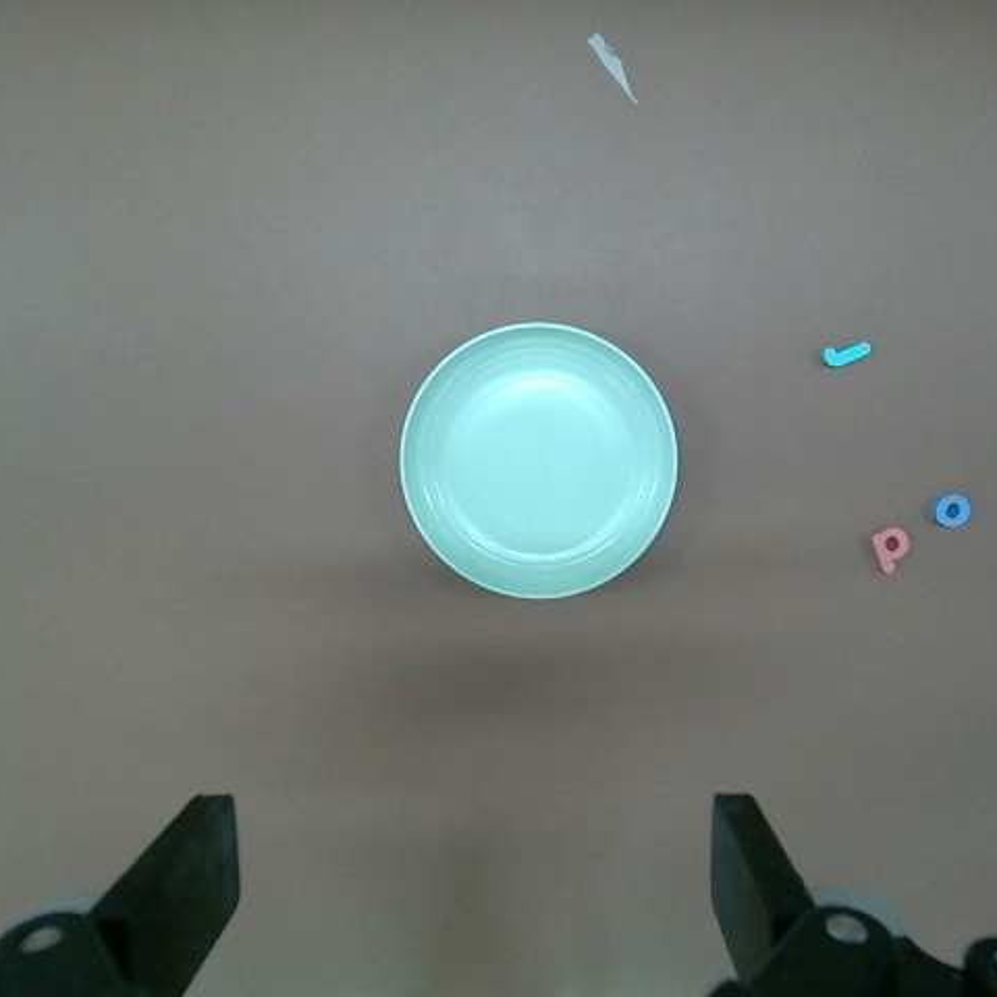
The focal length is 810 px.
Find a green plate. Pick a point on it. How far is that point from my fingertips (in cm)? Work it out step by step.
Where the fingertips would meet: pixel (477, 812), depth ≈ 16.4 cm
Green plate: pixel (539, 462), depth ≈ 59.3 cm
Ahead = object depth - fingertip depth = 59.3 - 16.4 = 42.9 cm
Right of the fingertips ≈ 1.9 cm
Down from the fingertips ≈ -9.6 cm
Straight-line distance = sqrt(ahead^2 + right^2 + down^2) = sqrt(42.9^2 + 1.9^2 + (-9.6)^2) = 44.0 cm
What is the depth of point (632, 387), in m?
0.572
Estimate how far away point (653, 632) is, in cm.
61.9
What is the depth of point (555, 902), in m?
0.657
